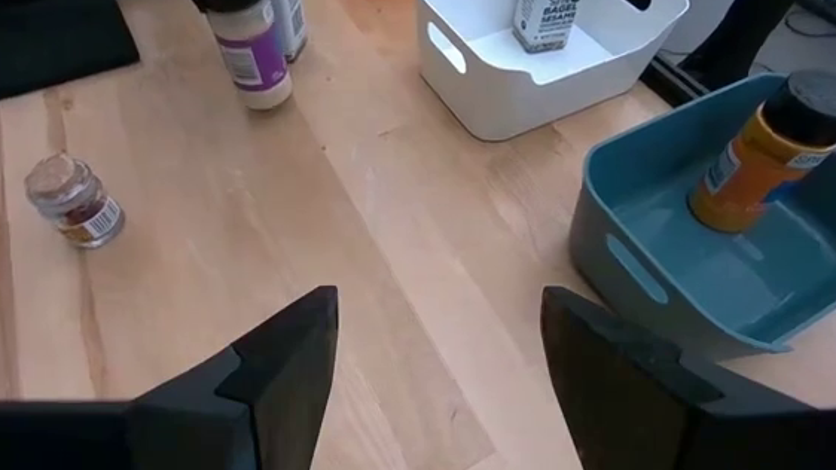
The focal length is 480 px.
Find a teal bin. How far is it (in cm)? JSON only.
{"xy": [726, 292], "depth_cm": 32.6}
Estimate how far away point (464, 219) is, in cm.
35.8
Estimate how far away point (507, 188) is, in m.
0.376
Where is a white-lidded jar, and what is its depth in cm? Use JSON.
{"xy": [240, 15], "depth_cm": 33.3}
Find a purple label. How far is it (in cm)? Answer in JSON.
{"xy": [253, 57], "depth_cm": 36.3}
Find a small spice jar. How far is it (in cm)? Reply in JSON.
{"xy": [69, 197], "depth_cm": 29.7}
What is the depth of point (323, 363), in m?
0.092
